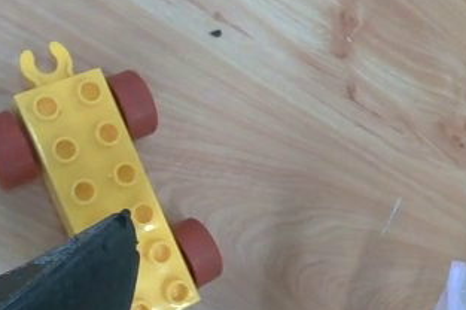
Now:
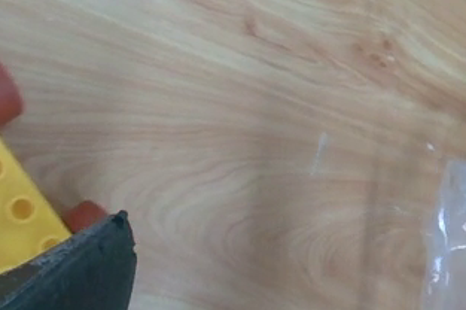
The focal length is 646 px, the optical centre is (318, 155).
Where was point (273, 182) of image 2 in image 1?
[348, 234]
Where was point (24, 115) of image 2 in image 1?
[153, 135]
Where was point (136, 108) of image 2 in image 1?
[243, 145]
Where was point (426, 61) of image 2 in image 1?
out of view
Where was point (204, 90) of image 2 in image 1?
[303, 140]
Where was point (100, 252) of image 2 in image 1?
on the gripper
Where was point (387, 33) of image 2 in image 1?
out of view
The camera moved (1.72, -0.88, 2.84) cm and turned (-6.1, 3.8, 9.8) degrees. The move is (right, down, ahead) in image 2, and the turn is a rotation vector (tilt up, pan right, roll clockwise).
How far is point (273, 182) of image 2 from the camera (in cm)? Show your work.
Same point in image 1: (348, 234)
Lens distortion: small
Corrected for the turn = (348, 234) rotated by (6.1, -3.8, -9.8) degrees = (312, 163)
Shift in x = 312 - 273 = 39 px
Pixels from centre = 312 - 318 = -6 px
Depth = (focal length * move right - pixels from centre * move ahead) / shift = (646 * 1.72 - (-6) * 2.84) / 39 = (1111.12 - (-17.04)) / 39 = 1128.16 / 39 = 28.9 cm
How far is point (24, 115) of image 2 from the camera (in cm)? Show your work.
Same point in image 1: (153, 135)
Lens distortion: small
Corrected for the turn = (153, 135) rotated by (6.1, -3.8, -9.8) degrees = (98, 98)
Shift in x = 98 - 24 = 74 px
Pixels from centre = 98 - 318 = -220 px
Depth = (focal length * move right - pixels from centre * move ahead) / shift = (646 * 1.72 - (-220) * 2.84) / 74 = (1111.12 - (-624.8)) / 74 = 1735.92 / 74 = 23.5 cm
